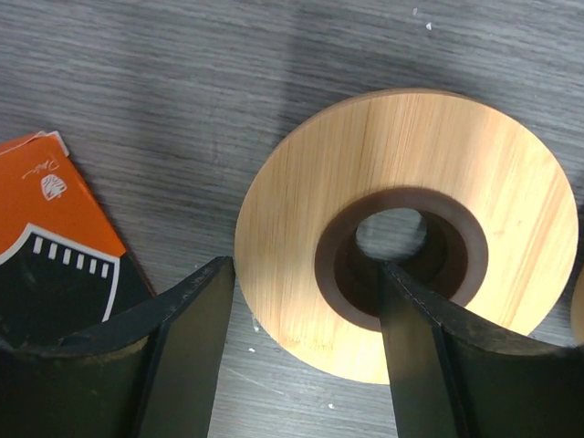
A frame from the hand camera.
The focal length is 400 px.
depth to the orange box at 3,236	12.5cm
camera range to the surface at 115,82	14.6cm
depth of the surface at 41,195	14.1cm
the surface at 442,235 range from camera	14.9cm
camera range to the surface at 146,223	17.2cm
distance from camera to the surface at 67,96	15.0cm
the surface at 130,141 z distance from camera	15.6cm
